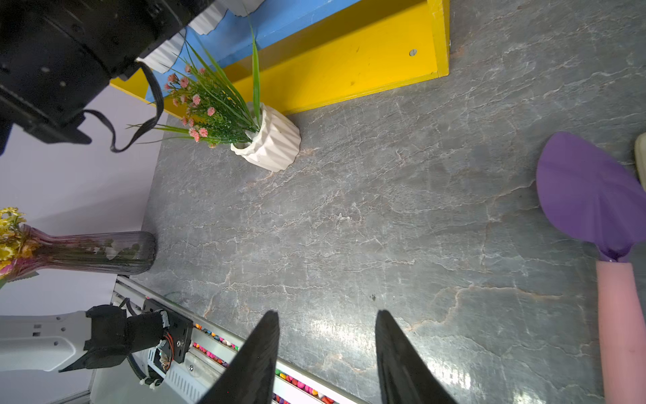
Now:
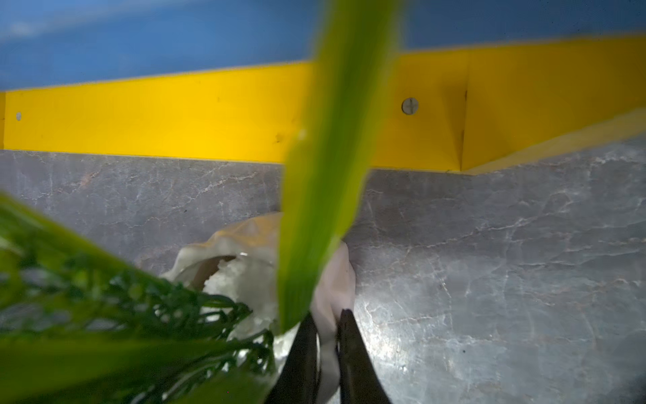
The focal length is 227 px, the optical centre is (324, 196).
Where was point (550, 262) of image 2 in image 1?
[488, 102]
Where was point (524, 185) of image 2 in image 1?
[471, 73]
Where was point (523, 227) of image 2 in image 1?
[473, 91]
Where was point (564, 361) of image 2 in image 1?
[501, 146]
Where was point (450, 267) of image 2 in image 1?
[439, 119]
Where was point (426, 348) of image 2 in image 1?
[429, 162]
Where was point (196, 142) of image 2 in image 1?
[311, 98]
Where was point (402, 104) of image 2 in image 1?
[409, 53]
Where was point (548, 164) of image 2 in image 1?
[482, 61]
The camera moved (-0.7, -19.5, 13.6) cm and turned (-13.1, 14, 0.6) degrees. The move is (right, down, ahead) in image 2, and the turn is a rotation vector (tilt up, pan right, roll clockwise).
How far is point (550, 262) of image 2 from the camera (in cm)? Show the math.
In image 1: (488, 102)
Lens distortion: small
Corrected for the turn = (488, 102) rotated by (13.1, -14, -0.6) degrees = (428, 51)
Disparity in y = 51 - 262 = -211 px
Pixels from centre = 51 - 196 = -145 px
Depth = (focal length * move down - pixels from centre * move ahead) / disparity = (227 * (-19.5) - (-145) * 13.6) / (-211) = (-4426.5 - (-1972)) / (-211) = -2454.5 / (-211) = 11.6 cm
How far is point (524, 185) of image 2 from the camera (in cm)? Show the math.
In image 1: (471, 73)
Lens distortion: small, but non-square pixels can throw off triangulation
Estimated depth ≈ 13.0 cm
